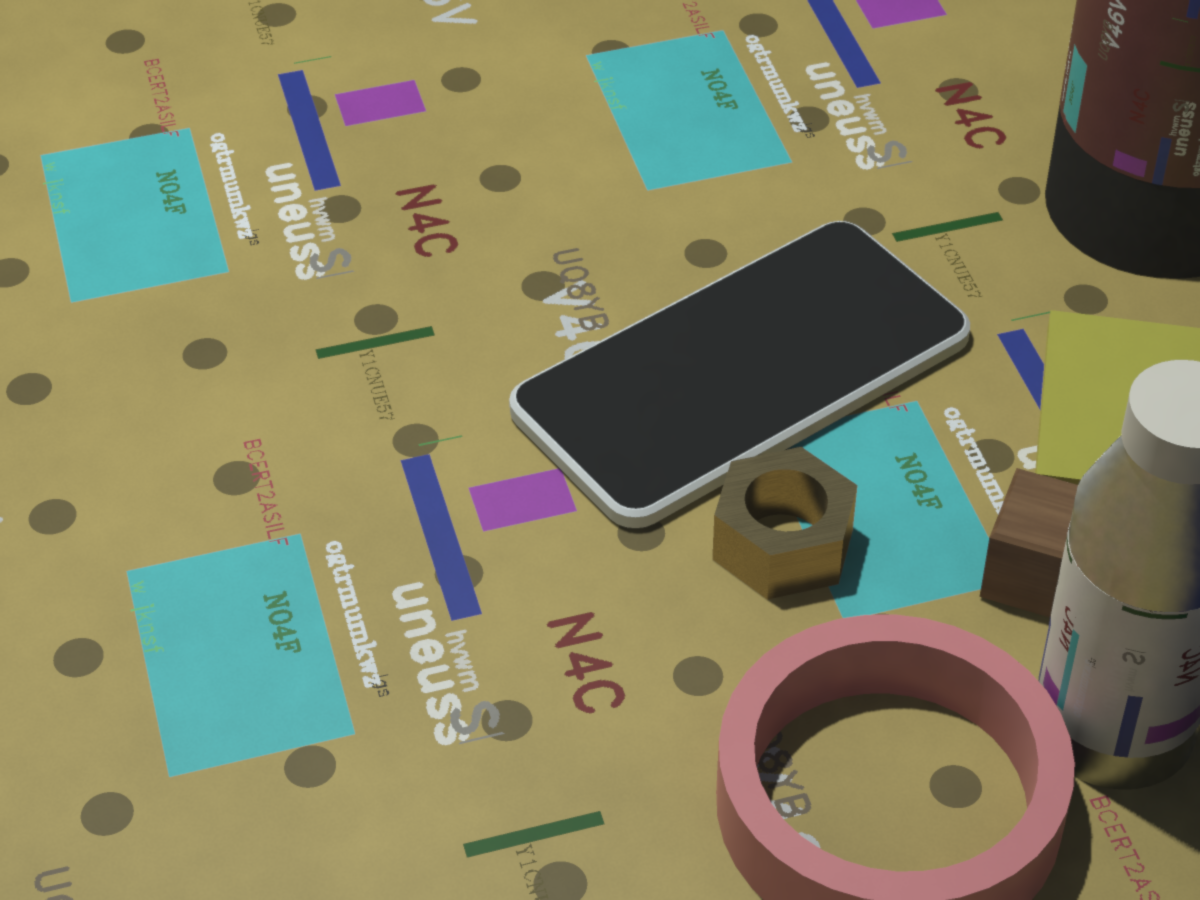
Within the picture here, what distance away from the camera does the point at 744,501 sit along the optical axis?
734 millimetres

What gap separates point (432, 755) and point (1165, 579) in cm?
20.9

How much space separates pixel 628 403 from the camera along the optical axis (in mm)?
778

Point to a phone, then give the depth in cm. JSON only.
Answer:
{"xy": [736, 371], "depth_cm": 78.8}

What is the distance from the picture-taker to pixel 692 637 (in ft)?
2.38

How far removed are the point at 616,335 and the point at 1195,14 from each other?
204mm

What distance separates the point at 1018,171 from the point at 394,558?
0.892ft

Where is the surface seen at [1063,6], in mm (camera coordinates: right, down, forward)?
(173, -166, 929)

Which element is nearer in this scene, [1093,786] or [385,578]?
[1093,786]

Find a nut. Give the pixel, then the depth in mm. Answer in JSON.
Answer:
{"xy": [784, 494], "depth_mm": 751}

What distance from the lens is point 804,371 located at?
2.584ft

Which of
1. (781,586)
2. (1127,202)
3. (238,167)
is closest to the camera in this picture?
(781,586)

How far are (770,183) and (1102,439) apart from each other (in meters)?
0.16

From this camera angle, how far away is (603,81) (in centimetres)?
90.0

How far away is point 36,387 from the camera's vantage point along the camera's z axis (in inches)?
31.33

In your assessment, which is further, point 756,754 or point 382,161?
point 382,161

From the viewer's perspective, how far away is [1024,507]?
2.361ft

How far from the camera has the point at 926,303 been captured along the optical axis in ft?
2.65

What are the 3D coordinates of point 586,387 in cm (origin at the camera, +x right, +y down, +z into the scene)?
(-0.4, -2.0, 78.3)
